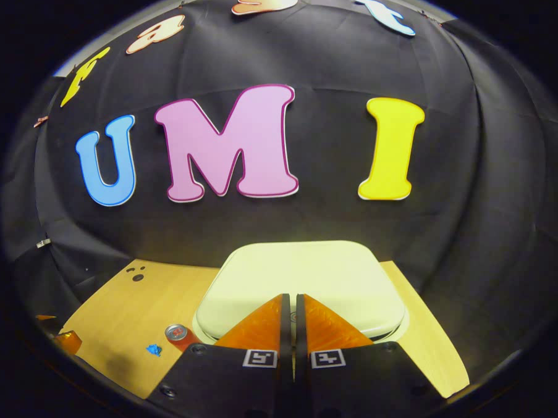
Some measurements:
Tell me the distance between point [345, 304] and the can at pixel [179, 335]. Report lengths in cm. Leave out the unit. 33.7
From where this photo was taken, how far away is point [144, 253]? Report lengths in cm. Leave out the unit. 65.6
How far back from the lens is the can at pixel [179, 335]? Report lengths in cm. Leave out the unit. 27.3
How far does point [245, 218] lie from the point of view of this shot? Report lengths in cm. Leave out the unit. 52.3
Distance between point [245, 218] and point [344, 108] please
Report lengths in cm. Leave out the unit. 40.0
Work out how much farther point [434, 283] lies from the camera than point [344, 108] does. Report lengths in cm. Leave out the unit. 17.8
For this image, determine the depth of point [345, 304]. Report lengths in cm. Leave out the unit. 15.7
What's the depth to point [317, 114]? Report lengths in cm. Leave out the unit. 38.7
